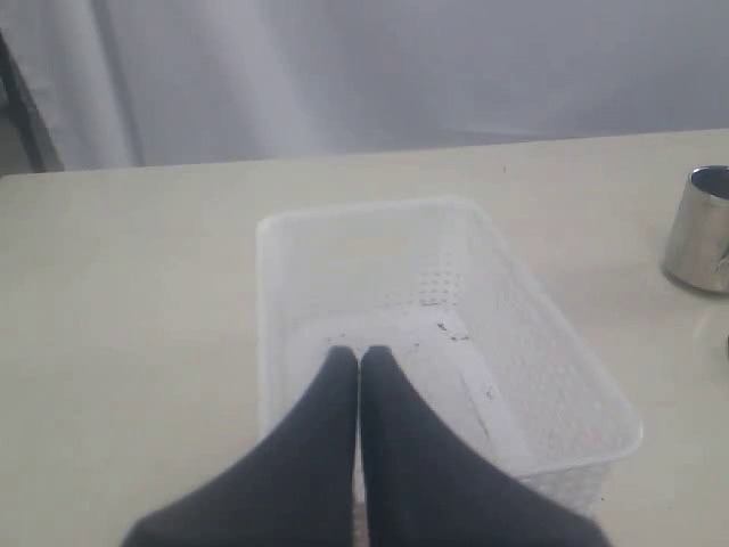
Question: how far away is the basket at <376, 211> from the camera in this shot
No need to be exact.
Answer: 38 cm.

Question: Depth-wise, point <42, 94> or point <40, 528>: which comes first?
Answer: Point <40, 528>.

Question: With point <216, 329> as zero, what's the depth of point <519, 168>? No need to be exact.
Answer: 23 cm.

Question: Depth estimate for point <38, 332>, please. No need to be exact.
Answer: 42 cm.

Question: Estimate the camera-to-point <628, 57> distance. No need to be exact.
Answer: 77 cm.

